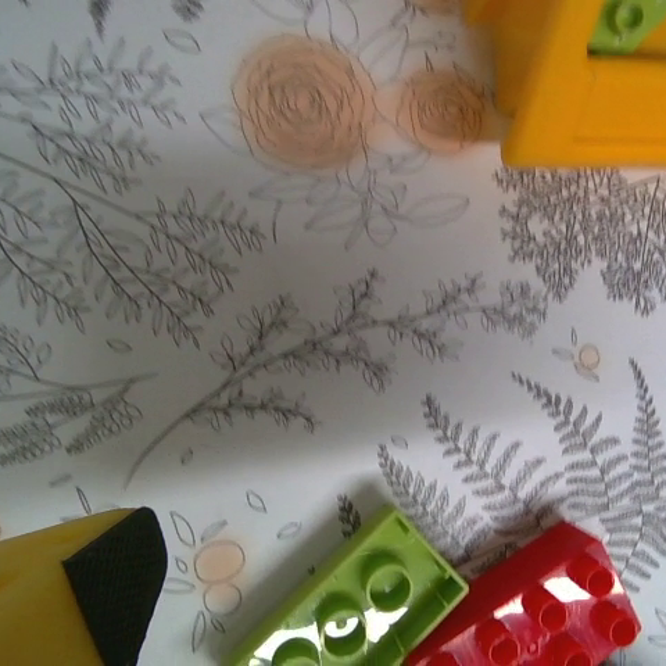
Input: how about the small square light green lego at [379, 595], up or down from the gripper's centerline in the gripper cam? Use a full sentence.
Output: Judging by the wrist camera, the tool tip reaches alignment with the small square light green lego at [379, 595] by moving down.
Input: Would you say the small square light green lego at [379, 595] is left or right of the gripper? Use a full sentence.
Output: To line up with the small square light green lego at [379, 595], the gripper must shift left.
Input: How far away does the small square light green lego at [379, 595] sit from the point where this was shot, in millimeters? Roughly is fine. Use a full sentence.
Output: From the look of it, the small square light green lego at [379, 595] is 145 mm from the camera.
